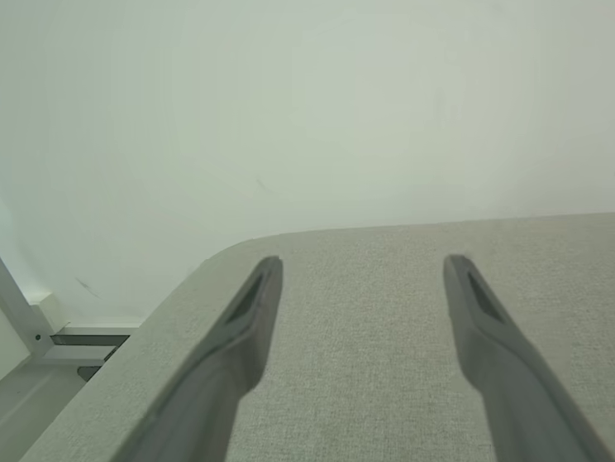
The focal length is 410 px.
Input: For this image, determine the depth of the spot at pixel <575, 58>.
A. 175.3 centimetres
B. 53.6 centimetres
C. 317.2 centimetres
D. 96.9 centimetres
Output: B.
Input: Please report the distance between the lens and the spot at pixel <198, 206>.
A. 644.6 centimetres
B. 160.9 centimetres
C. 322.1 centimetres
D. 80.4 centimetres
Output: D.
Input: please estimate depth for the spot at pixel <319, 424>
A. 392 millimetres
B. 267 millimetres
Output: B.
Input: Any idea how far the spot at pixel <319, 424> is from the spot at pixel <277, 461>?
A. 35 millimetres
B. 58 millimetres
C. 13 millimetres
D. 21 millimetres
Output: A.
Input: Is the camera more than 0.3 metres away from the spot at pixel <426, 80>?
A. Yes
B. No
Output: A.
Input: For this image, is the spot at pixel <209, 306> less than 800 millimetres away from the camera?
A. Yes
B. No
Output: A.
